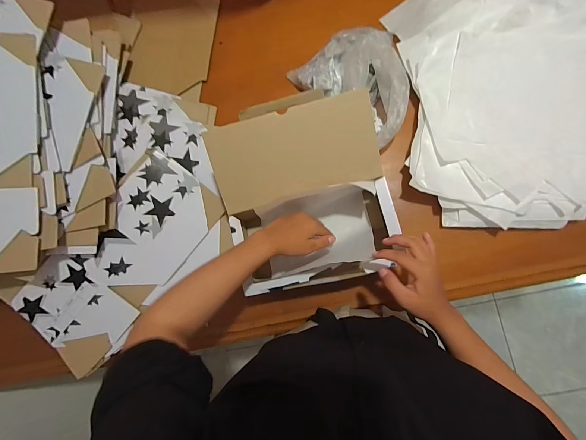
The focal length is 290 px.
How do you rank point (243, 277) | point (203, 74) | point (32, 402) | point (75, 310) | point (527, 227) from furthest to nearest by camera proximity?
1. point (32, 402)
2. point (203, 74)
3. point (75, 310)
4. point (527, 227)
5. point (243, 277)

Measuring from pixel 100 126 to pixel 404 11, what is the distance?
66.7 centimetres

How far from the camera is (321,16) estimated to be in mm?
694

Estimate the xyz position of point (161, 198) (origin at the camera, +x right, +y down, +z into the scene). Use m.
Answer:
(-0.268, -0.043, 0.585)

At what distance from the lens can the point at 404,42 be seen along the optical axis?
1.831ft

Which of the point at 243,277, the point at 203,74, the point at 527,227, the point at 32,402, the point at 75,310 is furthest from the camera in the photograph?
the point at 32,402

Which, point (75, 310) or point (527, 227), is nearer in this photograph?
point (527, 227)

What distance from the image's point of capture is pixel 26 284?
0.57 metres

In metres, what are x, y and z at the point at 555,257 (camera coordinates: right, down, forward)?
(0.487, 0.070, 0.523)

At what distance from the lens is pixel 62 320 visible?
1.898 ft

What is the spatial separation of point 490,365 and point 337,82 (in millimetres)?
522

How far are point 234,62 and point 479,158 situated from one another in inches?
22.37

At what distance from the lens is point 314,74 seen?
576 mm

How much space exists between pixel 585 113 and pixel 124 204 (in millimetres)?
893

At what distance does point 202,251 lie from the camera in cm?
60.0

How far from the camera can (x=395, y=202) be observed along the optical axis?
584 mm

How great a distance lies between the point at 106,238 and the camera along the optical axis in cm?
57.2

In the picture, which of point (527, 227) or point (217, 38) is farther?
point (217, 38)

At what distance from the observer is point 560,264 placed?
0.52m

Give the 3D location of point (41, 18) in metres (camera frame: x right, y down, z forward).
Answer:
(-0.471, -0.379, 0.543)

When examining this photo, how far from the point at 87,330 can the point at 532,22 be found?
104.8 centimetres

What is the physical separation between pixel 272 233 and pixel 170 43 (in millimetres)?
527

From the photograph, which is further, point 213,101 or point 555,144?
point 213,101
